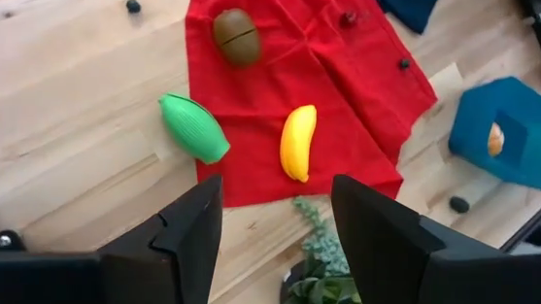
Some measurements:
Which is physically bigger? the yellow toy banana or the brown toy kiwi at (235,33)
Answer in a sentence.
The yellow toy banana is the bigger object.

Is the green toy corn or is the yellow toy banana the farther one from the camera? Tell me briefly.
Probably the yellow toy banana.

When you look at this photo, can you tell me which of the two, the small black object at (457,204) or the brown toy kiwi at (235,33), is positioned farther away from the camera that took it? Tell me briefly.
the small black object

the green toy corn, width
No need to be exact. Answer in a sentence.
It's about 0.05 meters across.

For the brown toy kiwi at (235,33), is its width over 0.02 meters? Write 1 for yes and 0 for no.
1

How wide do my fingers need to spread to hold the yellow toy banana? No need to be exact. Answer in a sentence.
It measures about 0.03 meters.

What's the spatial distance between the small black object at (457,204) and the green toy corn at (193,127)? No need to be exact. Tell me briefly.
Best guess: 0.43 meters.

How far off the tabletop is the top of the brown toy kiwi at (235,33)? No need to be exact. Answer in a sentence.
It reaches 0.05 meters.

